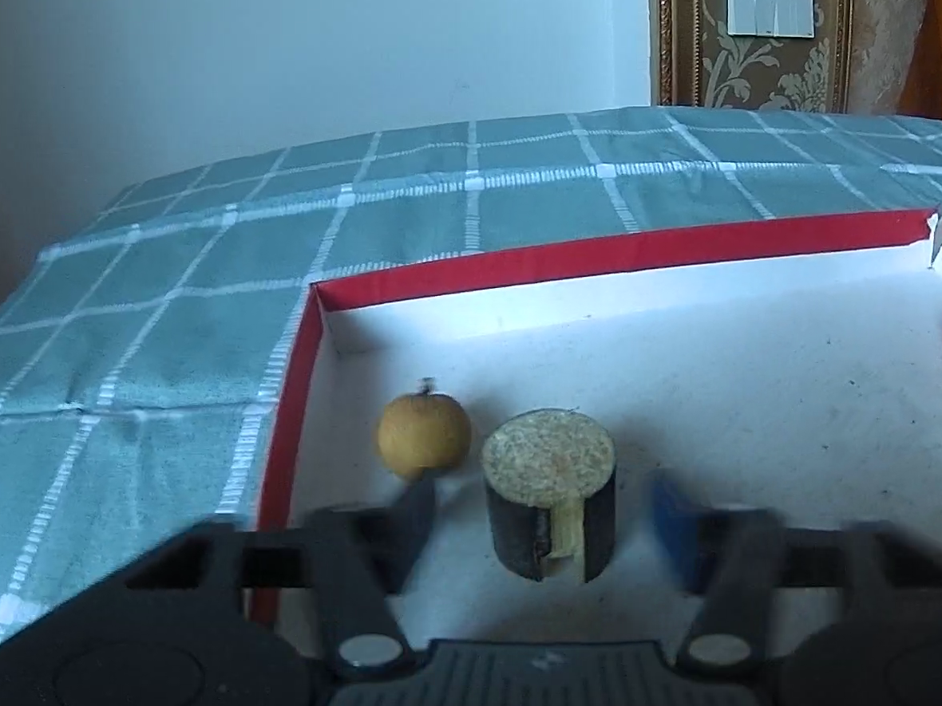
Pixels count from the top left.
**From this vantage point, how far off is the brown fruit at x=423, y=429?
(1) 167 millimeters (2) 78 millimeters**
1

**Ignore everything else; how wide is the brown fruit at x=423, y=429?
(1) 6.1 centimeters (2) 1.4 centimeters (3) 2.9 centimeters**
3

